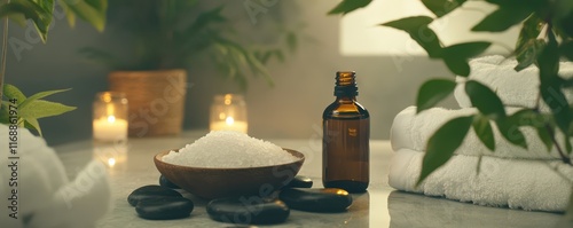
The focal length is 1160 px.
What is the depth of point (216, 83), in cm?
201.2
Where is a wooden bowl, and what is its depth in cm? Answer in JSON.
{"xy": [229, 178], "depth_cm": 105.4}
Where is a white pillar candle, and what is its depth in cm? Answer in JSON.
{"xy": [110, 128], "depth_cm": 168.9}
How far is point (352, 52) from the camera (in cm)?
197.3
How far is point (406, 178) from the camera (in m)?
1.16
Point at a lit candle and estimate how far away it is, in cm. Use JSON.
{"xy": [110, 117], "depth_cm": 169.3}
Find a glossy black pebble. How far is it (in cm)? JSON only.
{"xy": [248, 211], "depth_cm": 102.2}
